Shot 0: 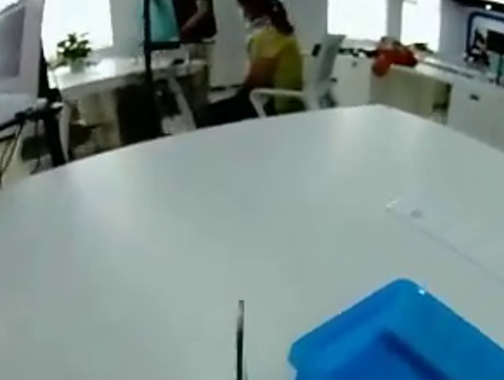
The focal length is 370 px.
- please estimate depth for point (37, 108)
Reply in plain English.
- Its depth is about 59.3 cm.
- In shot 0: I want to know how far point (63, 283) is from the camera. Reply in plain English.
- It's roughly 32.4 cm from the lens.
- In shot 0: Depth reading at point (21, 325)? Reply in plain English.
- 26.9 cm.
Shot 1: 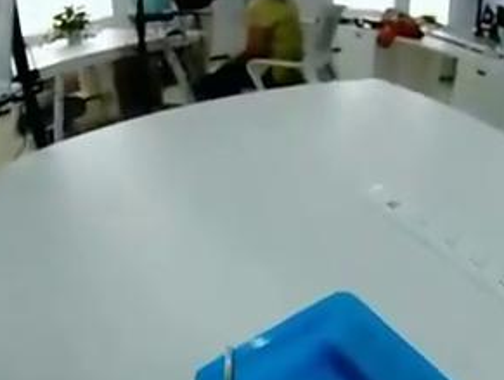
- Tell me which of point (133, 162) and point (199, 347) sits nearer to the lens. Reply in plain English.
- Point (199, 347) is in front.
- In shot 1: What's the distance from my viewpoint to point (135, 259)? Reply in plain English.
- Around 34.3 cm.
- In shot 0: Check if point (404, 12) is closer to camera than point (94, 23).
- No
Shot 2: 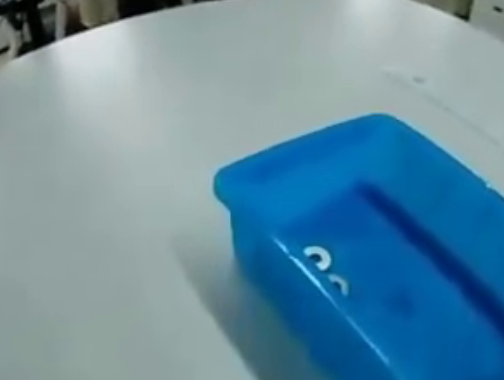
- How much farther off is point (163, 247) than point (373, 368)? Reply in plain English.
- Approximately 9.4 cm.
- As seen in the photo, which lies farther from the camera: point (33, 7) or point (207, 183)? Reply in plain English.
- Farther: point (33, 7)
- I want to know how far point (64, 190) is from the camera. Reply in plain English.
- The camera is 24.2 cm from point (64, 190).
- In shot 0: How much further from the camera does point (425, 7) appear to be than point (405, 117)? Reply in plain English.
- Around 444.9 cm deeper.
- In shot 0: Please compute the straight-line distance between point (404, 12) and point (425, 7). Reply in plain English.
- The distance is about 45.2 cm.
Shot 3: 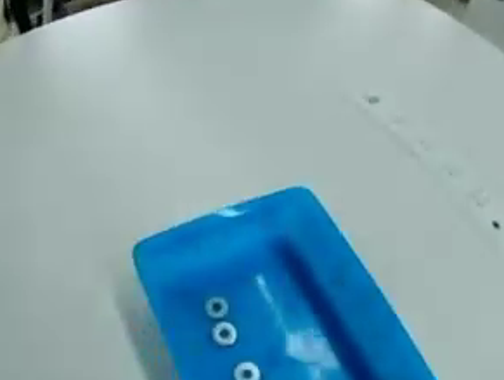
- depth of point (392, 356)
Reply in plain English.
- About 20.3 cm.
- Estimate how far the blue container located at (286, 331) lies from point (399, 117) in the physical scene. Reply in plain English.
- 30.0 cm
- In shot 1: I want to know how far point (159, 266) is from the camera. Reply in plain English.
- I'd estimate 33.6 cm.
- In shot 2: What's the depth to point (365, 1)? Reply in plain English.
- Depth: 75.6 cm.
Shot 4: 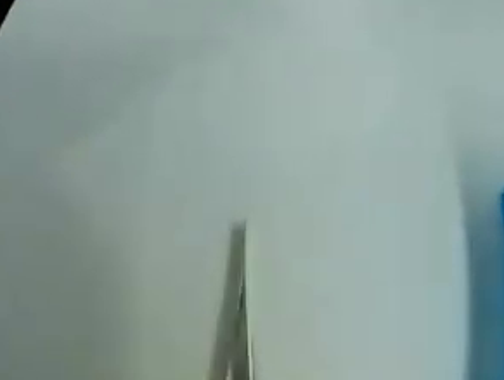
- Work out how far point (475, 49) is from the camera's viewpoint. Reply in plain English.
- Around 20.7 cm.
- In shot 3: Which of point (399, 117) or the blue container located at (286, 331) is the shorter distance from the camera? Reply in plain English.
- The blue container located at (286, 331), I think.
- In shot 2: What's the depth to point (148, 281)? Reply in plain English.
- Roughly 18.3 cm.
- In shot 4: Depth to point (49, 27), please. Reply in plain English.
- It's 17.6 cm away.
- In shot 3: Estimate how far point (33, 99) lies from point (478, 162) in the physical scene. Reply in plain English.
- Best guess: 54.2 cm.
